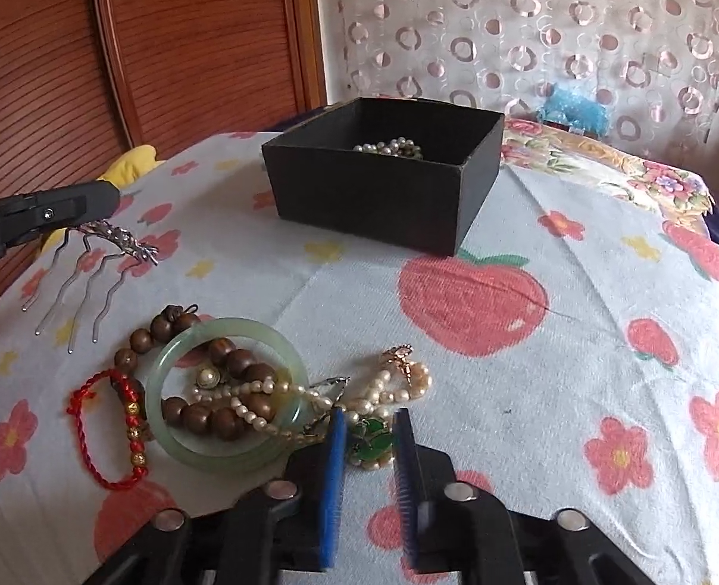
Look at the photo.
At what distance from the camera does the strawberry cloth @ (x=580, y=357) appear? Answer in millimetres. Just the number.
146
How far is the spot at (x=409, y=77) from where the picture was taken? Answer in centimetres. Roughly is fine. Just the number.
188
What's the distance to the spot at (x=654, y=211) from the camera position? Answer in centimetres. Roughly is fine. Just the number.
76
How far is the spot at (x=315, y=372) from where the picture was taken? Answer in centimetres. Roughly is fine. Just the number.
15
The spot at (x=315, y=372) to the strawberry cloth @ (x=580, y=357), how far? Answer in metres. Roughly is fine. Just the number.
0.12
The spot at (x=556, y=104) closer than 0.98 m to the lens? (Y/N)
N
